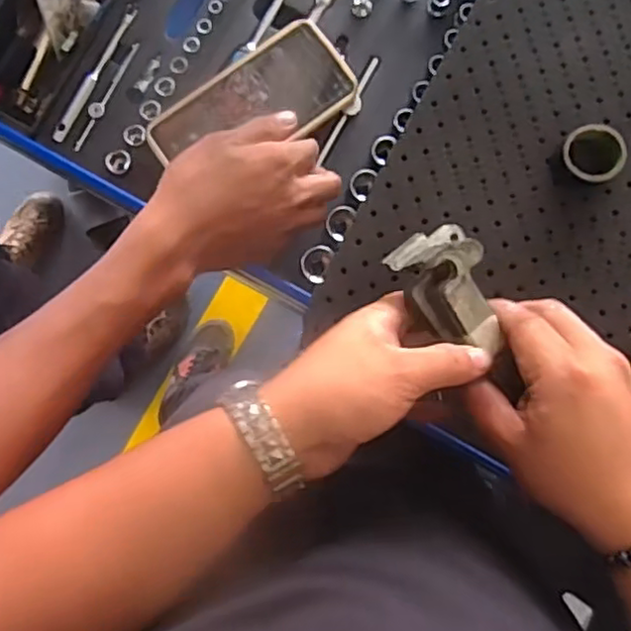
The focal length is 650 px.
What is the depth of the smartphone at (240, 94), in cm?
53.7
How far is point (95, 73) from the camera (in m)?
0.56
